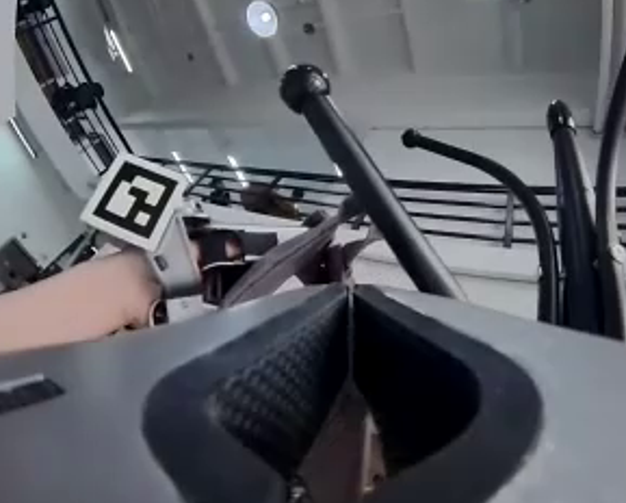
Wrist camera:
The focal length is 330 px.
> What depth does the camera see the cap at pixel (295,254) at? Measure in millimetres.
It's roughly 271 mm from the lens.
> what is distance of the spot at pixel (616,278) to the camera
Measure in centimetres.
14.2 cm.
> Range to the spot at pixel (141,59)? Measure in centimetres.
About 685.8 cm.
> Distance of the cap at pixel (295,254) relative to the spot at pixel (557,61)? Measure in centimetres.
448.7 cm
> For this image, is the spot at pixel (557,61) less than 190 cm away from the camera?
No.
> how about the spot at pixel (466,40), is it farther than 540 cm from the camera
No.
